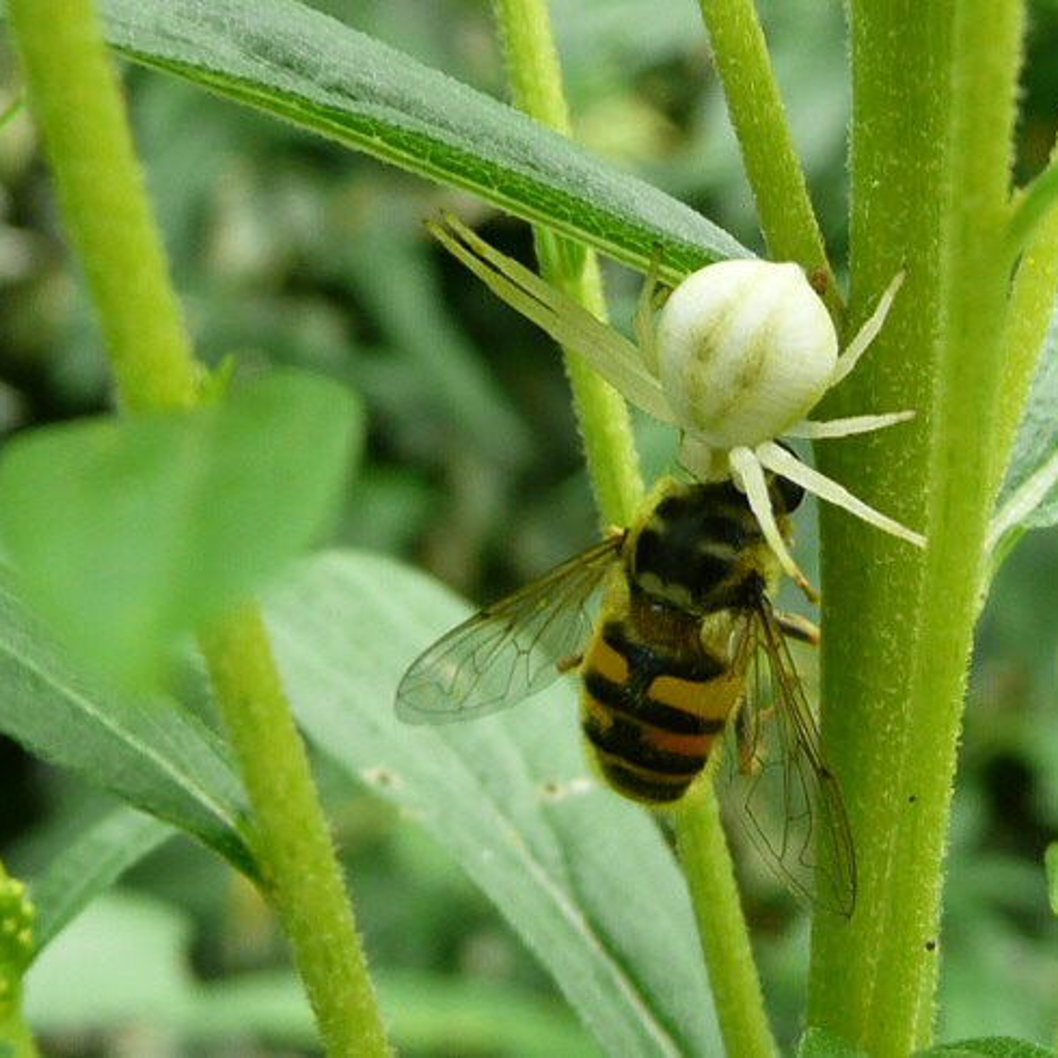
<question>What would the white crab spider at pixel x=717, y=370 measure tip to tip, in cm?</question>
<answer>1.9</answer>
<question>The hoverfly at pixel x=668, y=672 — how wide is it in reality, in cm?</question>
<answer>1.6</answer>
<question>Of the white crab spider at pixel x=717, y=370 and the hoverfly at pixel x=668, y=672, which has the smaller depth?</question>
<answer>white crab spider</answer>
